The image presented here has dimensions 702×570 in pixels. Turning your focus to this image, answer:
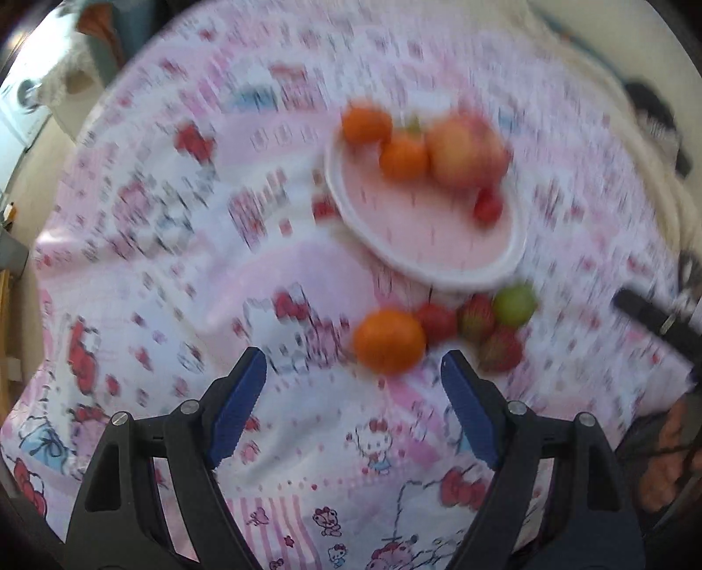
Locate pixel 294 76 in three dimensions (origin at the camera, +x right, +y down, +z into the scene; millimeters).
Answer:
(-65, -231, 235)

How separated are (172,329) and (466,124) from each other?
0.27 metres

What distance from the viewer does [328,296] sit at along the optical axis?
0.18m

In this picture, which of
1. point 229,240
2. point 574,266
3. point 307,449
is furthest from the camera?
point 574,266

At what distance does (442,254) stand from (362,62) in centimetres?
28.2

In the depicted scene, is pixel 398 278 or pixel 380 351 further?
pixel 398 278

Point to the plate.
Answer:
[421,259]

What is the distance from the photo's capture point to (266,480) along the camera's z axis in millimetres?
130

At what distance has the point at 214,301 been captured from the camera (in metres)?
0.16

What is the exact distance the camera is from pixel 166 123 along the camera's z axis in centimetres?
17.4

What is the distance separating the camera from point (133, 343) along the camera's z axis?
131 mm

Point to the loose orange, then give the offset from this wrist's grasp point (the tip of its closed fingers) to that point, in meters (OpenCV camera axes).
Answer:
(389, 341), offset (0.022, 0.000, 0.022)

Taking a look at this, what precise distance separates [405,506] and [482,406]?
120 mm

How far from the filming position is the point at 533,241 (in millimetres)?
229

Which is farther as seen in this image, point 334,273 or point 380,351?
point 334,273

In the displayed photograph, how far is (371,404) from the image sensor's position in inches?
6.37

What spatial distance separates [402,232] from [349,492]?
0.636 feet

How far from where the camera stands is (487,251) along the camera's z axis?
0.22m

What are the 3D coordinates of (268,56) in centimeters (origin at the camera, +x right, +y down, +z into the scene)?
(-10.9, -29.1, 24.7)

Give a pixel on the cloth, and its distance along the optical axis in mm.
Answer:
(154,246), 162 mm
